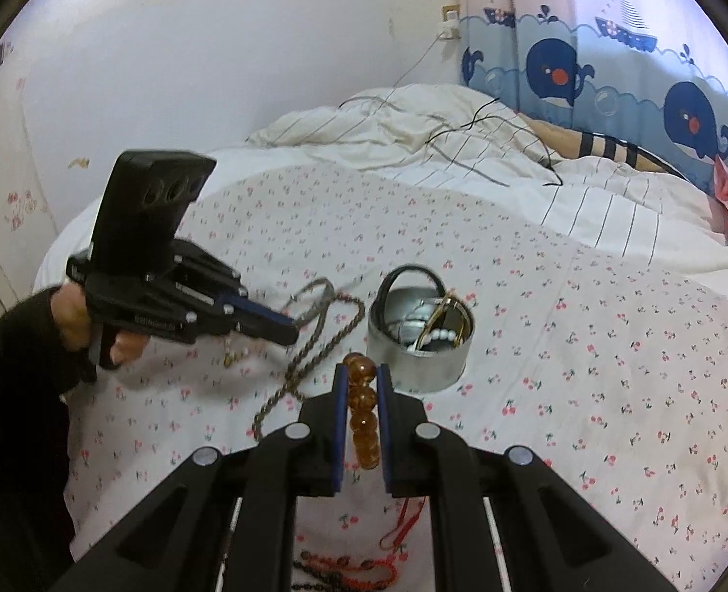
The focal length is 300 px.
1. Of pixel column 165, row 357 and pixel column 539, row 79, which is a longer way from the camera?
Pixel column 539, row 79.
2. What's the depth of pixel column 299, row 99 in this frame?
About 71.3 centimeters.
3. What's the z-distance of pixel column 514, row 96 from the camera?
About 65.4 centimeters.
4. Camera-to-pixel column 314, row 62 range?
About 68.4 centimeters.
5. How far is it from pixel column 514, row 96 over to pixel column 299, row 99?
About 61.9 centimeters.
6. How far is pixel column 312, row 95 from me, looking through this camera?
About 73.1 centimeters.
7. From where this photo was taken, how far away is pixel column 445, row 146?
About 63.9 centimeters.
